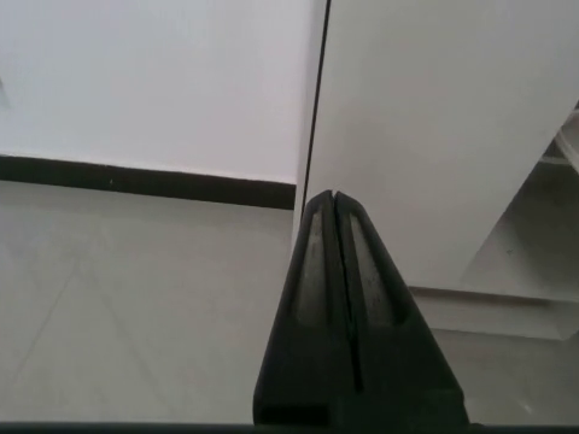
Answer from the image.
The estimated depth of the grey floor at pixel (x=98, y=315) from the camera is 0.62 m.
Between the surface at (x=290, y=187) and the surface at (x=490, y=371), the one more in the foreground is the surface at (x=490, y=371).
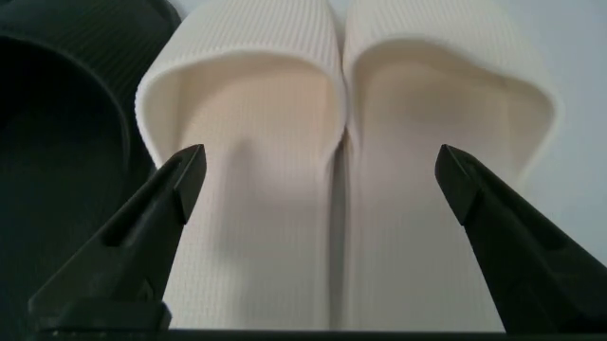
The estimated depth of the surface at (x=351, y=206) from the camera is 0.17 m.
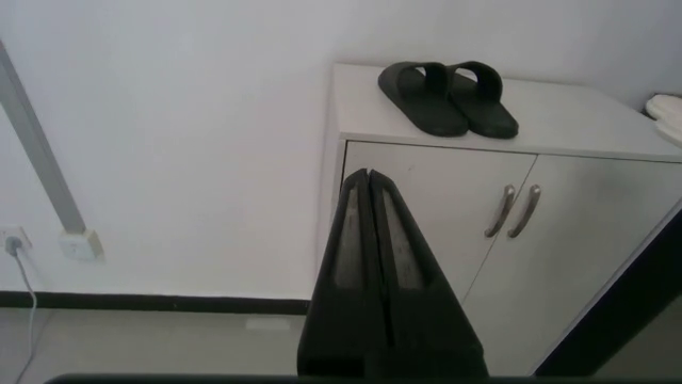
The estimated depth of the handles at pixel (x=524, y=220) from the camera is 0.46 m.
